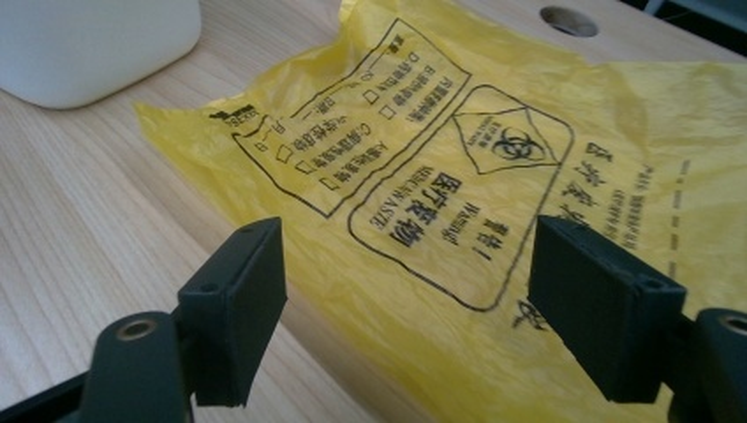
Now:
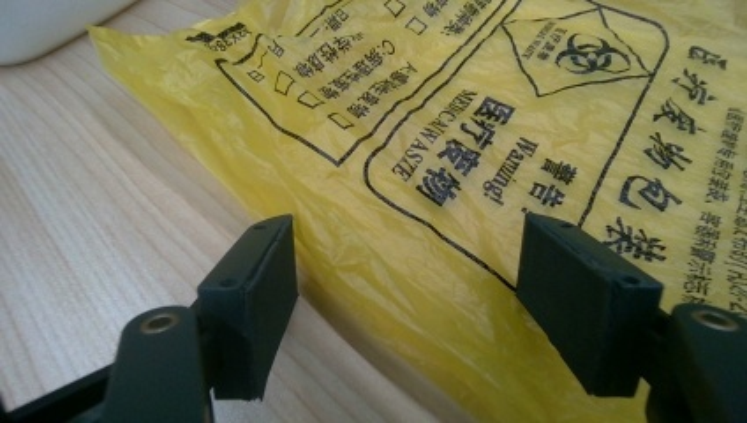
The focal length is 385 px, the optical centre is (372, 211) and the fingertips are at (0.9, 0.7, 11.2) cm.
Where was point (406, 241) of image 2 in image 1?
[381, 275]
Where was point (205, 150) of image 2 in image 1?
[223, 204]
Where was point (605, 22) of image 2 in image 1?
[529, 119]
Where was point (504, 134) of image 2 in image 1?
[454, 200]
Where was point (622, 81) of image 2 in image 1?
[540, 167]
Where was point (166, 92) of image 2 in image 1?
[195, 157]
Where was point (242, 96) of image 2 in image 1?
[251, 162]
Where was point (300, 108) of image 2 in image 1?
[297, 173]
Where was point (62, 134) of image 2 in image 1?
[111, 172]
